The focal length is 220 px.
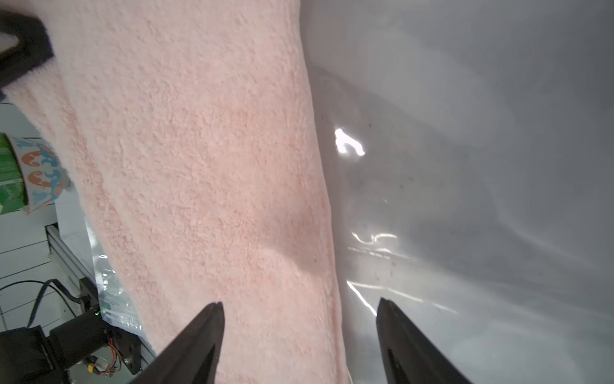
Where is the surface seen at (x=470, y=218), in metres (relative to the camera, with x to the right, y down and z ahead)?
(0.082, 0.012, 0.103)

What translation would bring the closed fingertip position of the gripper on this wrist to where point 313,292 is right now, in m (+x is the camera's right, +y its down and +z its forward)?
(0.007, 0.009, 0.040)

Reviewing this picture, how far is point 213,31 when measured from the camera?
0.097 m

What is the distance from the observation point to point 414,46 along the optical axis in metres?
0.102

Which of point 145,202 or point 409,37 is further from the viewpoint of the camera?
point 145,202

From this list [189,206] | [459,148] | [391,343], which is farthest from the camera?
[189,206]

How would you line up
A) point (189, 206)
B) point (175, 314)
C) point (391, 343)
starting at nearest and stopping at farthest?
point (391, 343) → point (189, 206) → point (175, 314)

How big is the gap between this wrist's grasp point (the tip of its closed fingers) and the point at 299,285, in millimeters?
42

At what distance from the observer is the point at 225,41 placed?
9.7cm

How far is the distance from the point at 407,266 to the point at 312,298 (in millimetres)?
60

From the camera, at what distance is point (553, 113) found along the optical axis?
0.085 m

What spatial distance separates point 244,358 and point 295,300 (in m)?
0.081

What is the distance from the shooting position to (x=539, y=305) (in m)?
0.096

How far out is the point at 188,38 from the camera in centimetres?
10.1

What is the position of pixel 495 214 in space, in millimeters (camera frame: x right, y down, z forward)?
(90, 10, 99)

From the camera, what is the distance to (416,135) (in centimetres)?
10.8

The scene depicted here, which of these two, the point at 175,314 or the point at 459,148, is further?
the point at 175,314

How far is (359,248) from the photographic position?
0.434 feet

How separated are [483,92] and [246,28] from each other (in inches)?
4.18

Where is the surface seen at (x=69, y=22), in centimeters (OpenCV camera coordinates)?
(-12.3, -8.4, 11.4)

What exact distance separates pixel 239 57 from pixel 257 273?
0.116 meters

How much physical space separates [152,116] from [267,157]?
7.0 centimetres

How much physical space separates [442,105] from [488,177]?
0.121 feet

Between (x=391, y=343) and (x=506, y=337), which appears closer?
(x=391, y=343)

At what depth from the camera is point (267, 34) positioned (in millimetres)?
92

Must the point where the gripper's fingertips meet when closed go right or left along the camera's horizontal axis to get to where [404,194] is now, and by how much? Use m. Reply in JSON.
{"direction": "right", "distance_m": 0.055}

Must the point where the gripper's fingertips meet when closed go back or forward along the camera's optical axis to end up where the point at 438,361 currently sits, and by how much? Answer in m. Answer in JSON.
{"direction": "back", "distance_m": 0.033}
